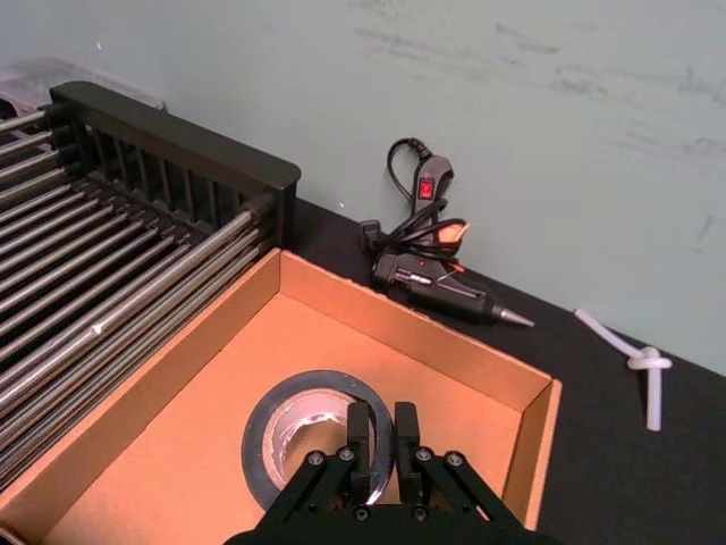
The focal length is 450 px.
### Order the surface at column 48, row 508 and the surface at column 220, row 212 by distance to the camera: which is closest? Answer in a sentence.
I'd say the surface at column 48, row 508.

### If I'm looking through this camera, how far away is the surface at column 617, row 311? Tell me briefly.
About 34.2 cm.

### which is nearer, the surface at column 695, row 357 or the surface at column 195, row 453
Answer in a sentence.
Pretty sure it's the surface at column 195, row 453.

